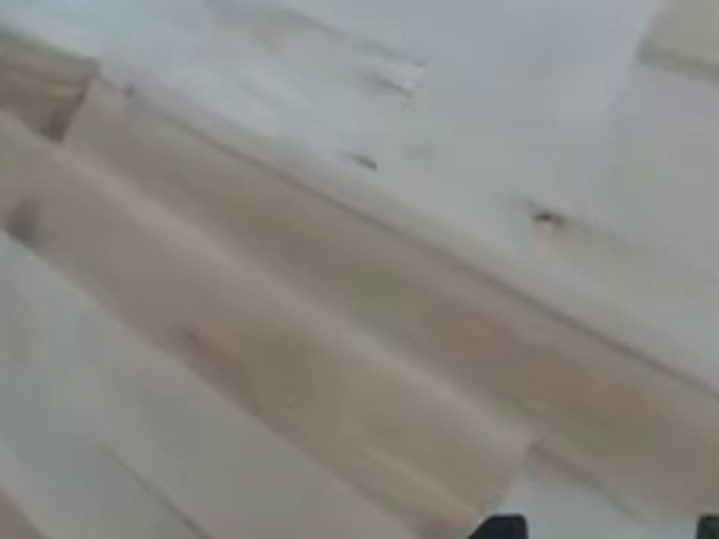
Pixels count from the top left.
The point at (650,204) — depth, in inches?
11.3 inches.
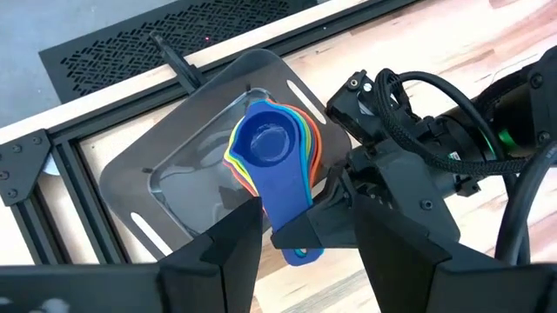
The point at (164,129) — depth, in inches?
12.5 inches.
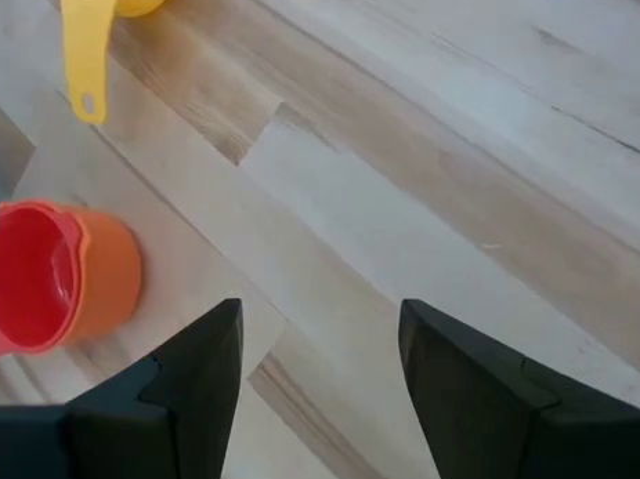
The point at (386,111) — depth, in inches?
8.7 inches.
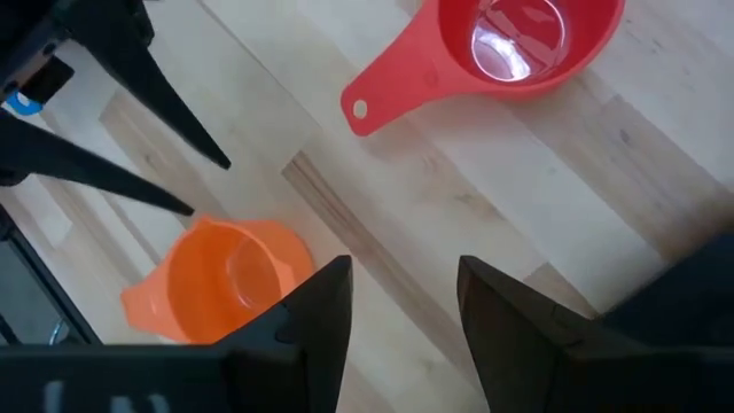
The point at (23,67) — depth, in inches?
5.6 inches.
